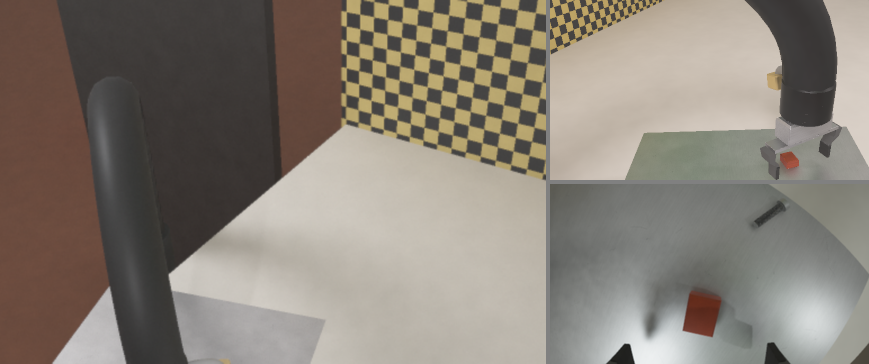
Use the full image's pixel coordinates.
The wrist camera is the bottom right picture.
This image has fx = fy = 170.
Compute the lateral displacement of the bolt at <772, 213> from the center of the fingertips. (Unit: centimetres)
Maybe 5.1 cm right.

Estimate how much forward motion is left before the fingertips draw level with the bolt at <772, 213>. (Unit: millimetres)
Approx. 13 mm.

